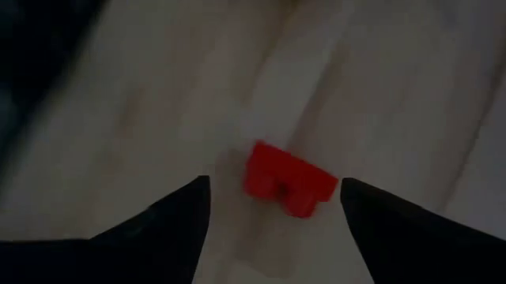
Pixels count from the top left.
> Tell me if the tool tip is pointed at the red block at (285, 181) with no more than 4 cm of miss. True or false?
True.
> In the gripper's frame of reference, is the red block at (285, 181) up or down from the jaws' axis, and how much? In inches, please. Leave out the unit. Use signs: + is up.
-1
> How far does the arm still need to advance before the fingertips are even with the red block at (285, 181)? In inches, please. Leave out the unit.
2
